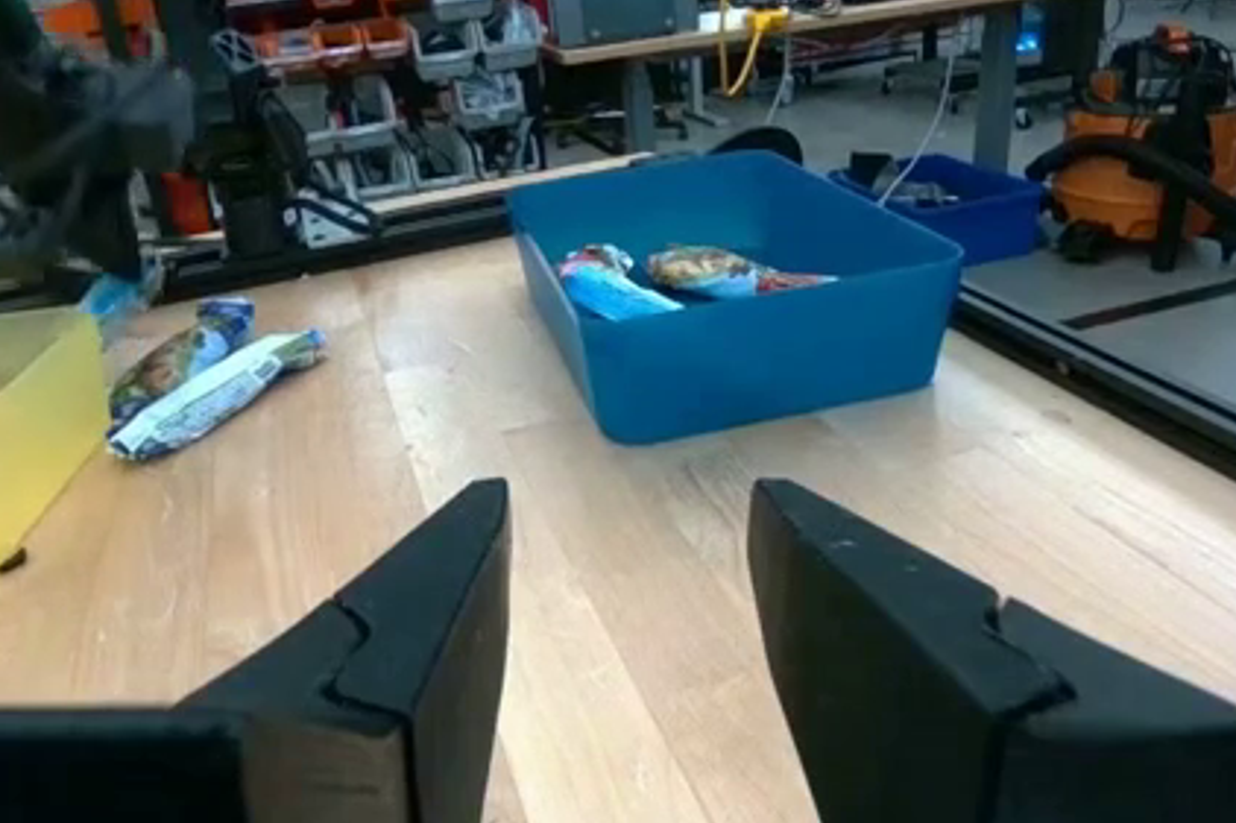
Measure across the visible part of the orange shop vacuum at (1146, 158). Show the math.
True size ≈ 56.0 cm
Opposite edges: (1118, 48), (1173, 261)
Apparent size = √((1173 − 1118)² + (261 − 48)²) = 220 px
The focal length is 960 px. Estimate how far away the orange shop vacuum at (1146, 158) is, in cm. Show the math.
Depth = focal length × true size ÷ apparent size = 960 × 56.0 ÷ 220 = 244.4 cm
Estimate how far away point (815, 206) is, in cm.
58.0
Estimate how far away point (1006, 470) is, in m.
0.397
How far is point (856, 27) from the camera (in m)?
2.411
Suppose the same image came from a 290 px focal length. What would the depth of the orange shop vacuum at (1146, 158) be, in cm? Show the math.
Depth = focal length × true size ÷ apparent size = 290 × 56.0 ÷ 220 = 73.8 cm
